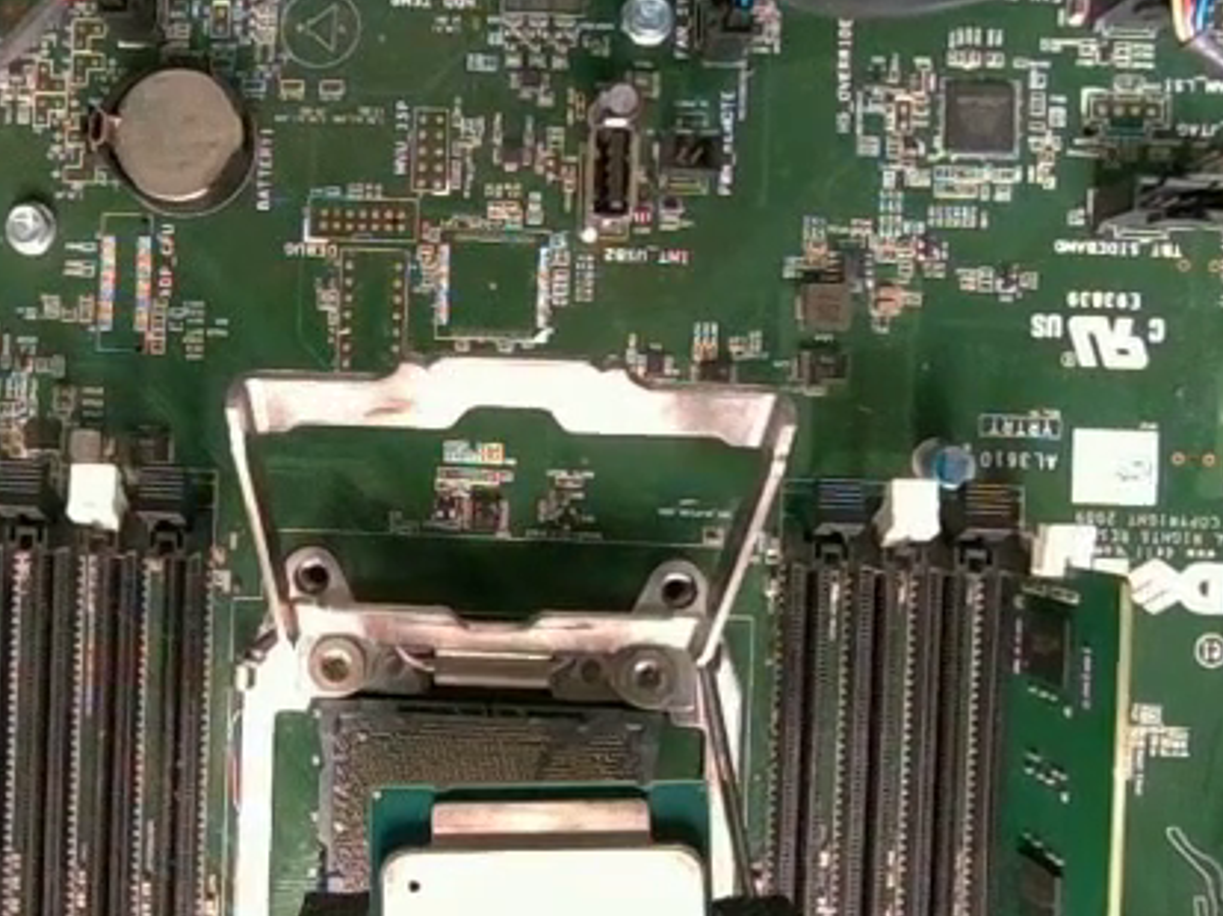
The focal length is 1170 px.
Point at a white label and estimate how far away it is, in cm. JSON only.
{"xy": [1118, 462], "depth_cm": 17.8}
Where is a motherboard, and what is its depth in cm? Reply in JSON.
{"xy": [1059, 291], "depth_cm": 17.8}
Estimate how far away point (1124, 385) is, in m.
0.178
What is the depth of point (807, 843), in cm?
17.6
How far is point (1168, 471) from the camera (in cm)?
17.8
